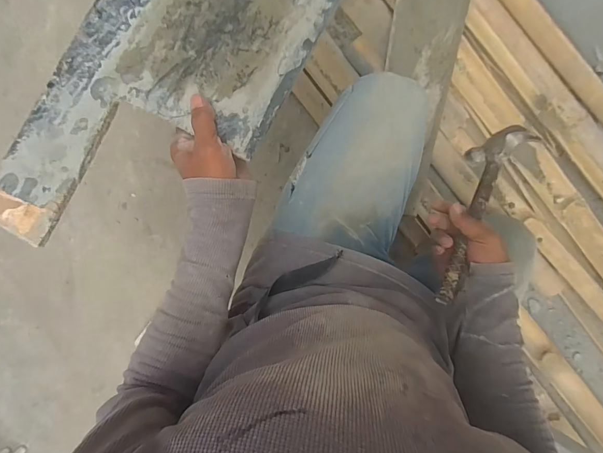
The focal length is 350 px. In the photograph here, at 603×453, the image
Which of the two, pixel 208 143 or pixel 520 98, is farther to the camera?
pixel 520 98

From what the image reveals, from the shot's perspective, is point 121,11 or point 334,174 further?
point 334,174

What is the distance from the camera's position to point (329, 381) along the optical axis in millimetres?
257

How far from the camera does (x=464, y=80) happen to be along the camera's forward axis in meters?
0.735

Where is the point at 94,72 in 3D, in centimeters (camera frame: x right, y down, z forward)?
(-23.2, -17.2, 38.4)

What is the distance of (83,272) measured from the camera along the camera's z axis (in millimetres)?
807

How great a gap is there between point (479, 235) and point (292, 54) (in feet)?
1.051

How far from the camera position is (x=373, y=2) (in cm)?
70.8

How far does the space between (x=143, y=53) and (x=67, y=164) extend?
0.150 m

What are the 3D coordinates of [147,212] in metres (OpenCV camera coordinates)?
(-0.364, -0.032, 0.801)

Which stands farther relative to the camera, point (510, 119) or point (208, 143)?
point (510, 119)

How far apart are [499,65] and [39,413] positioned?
1355 mm

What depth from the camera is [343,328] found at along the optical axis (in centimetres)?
37.7

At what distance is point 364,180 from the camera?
0.499 m

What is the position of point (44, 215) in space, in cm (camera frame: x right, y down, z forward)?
(-28.7, -1.1, 37.1)

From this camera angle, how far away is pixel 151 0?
390mm

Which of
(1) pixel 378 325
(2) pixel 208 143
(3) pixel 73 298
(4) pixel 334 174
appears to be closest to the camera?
(2) pixel 208 143

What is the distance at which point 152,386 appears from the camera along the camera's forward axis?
33.9 centimetres

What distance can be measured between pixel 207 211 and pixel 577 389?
1034 millimetres

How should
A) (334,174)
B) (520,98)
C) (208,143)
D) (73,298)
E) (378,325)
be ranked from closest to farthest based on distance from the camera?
(208,143) < (378,325) < (334,174) < (520,98) < (73,298)

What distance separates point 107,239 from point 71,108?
49.2 cm

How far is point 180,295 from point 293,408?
0.652 ft

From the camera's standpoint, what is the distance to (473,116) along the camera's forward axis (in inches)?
29.12
